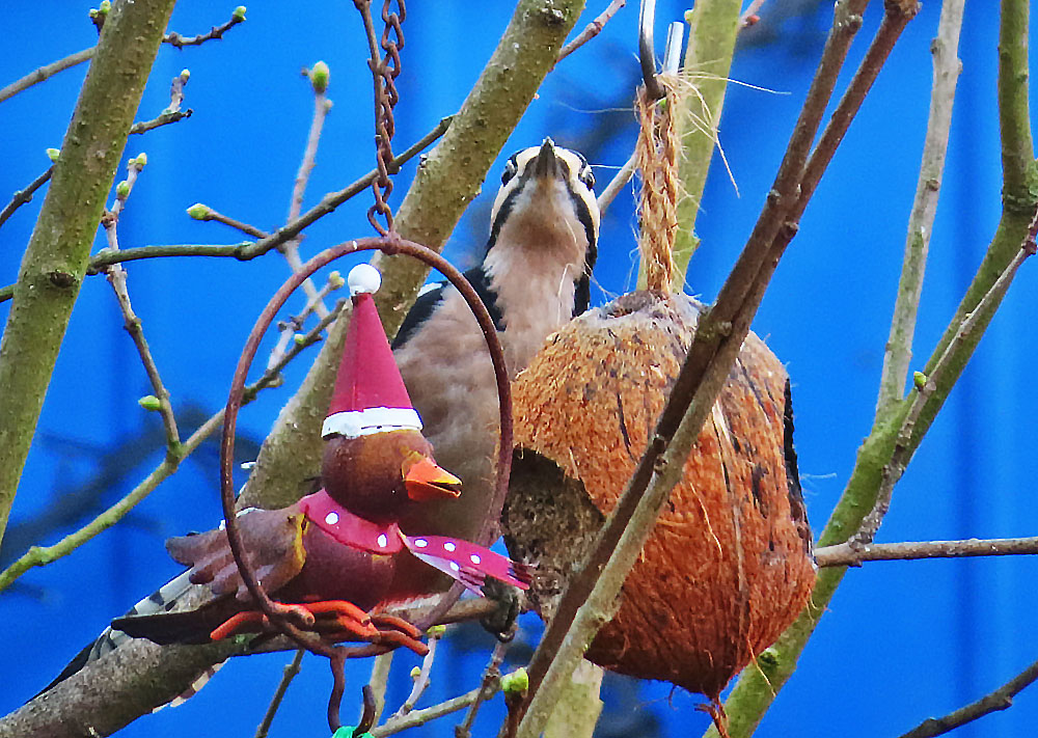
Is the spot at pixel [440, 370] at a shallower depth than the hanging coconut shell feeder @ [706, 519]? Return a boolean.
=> false
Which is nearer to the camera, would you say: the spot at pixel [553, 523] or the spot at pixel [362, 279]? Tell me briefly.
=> It looks like the spot at pixel [362, 279] is nearer.
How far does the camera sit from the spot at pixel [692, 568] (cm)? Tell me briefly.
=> I'd say 40.4 centimeters.
